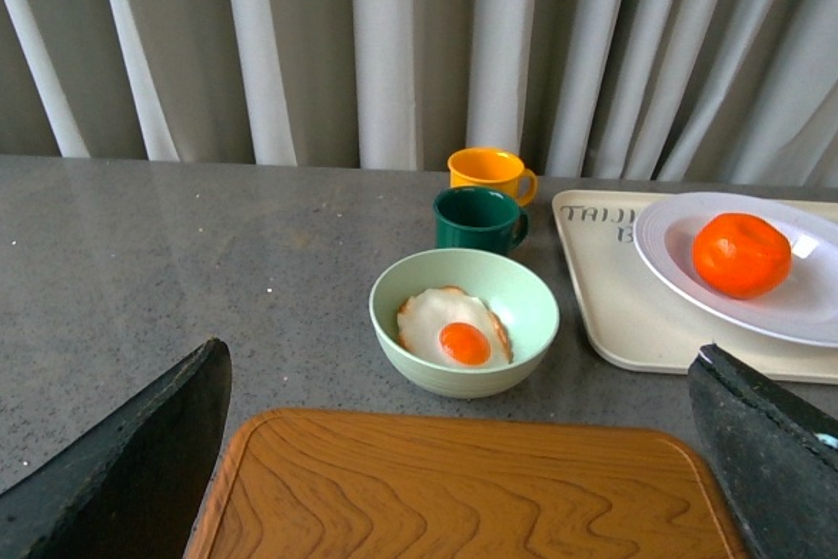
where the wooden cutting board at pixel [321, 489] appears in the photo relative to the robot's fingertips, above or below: below
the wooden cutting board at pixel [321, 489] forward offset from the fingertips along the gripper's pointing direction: 13 cm
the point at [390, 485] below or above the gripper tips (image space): below
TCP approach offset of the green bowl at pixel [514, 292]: 28 cm
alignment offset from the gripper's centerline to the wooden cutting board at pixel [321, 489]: 6 cm left and 22 cm down
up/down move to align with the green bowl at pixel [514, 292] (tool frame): 19 cm down
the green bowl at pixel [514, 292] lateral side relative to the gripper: right
